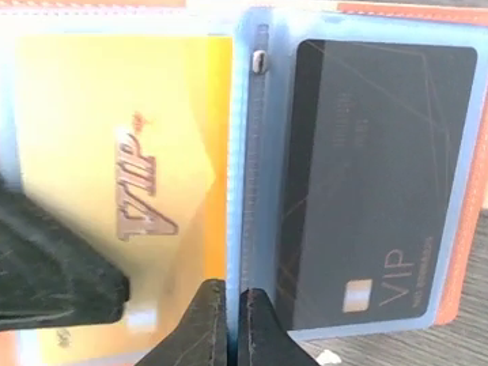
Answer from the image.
If you swept your gaze across the photo from one side edge to the other, which edge, right or left, should you start from to reach the dark card at (381,95) as late as possible?
A: right
B: left
-> B
Coming at the dark card at (381,95) from the same side as the yellow card at (121,95): is that the left or right in the camera image?
A: right
B: left
-> B
Should someone behind the camera, looking the same way, grab the yellow card at (121,95) with their right or left hand if they want to reach across their body?
A: right
B: left
-> A
